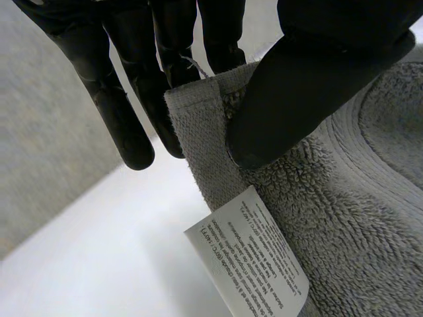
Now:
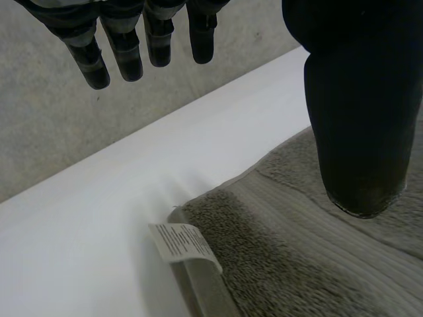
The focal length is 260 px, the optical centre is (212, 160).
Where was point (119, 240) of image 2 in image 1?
[151, 271]
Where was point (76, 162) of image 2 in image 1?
[79, 196]
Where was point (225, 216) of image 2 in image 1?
moved
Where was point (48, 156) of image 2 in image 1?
[52, 195]
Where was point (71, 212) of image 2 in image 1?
[93, 249]
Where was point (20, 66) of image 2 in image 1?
[10, 115]
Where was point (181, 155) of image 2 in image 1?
[186, 176]
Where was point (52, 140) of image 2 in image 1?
[53, 179]
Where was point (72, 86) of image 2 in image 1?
[63, 124]
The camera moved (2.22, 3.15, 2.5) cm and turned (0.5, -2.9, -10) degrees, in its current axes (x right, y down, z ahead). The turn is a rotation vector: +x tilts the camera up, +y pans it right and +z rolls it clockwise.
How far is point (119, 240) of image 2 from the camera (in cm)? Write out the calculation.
Match in image 1: (151, 271)
Lens distortion: small
Corrected for the turn = (151, 271) rotated by (-0.5, 2.9, 10) degrees = (146, 261)
Parallax in x = 146 - 119 = 27 px
Pixels from centre = 146 - 212 = -66 px
Depth = (focal length · move right - pixels from centre · move ahead) / parallax = (260 · 2.22 - (-66) · 2.5) / 27 = (577.2 - (-165)) / 27 = 742.2 / 27 = 27.5 cm
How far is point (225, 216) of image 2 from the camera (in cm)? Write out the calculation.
Match in image 1: it moved, so can't triangulate
Depth by eye ≈ 24.0 cm
